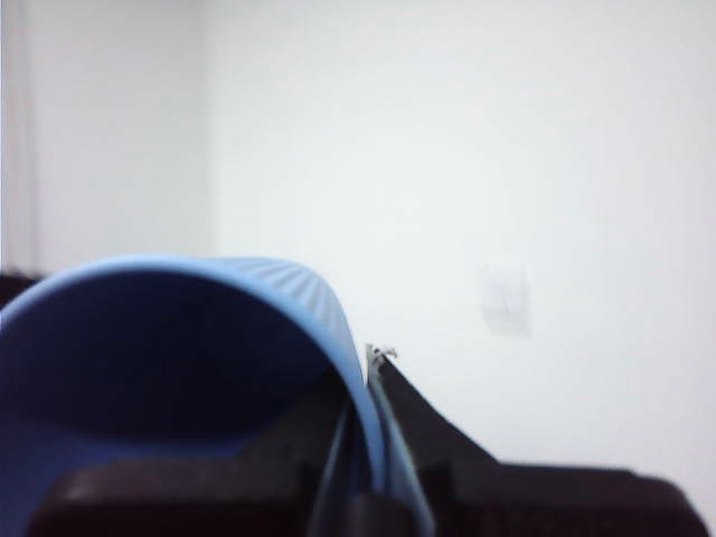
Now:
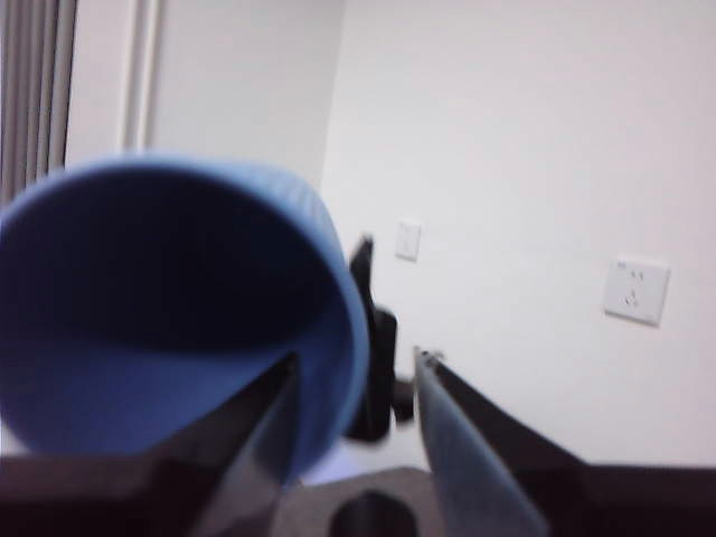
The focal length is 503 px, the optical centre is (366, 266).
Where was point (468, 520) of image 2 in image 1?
on the gripper
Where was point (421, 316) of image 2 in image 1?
hidden
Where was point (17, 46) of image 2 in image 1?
out of view
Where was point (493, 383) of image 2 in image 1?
hidden
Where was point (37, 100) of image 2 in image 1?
out of view
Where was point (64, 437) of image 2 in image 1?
moved
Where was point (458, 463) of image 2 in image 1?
on the gripper
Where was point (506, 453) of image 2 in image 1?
on the gripper
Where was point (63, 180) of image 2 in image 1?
moved
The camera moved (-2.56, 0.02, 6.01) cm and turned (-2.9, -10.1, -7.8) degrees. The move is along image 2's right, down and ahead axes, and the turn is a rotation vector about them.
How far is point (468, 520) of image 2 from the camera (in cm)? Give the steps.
Same point in image 1: it moves with the camera, so can't triangulate
Estimated depth ≈ 9.5 cm
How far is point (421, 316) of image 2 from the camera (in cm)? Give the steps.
Same point in image 1: hidden, so can't triangulate
Estimated depth ≈ 112.4 cm
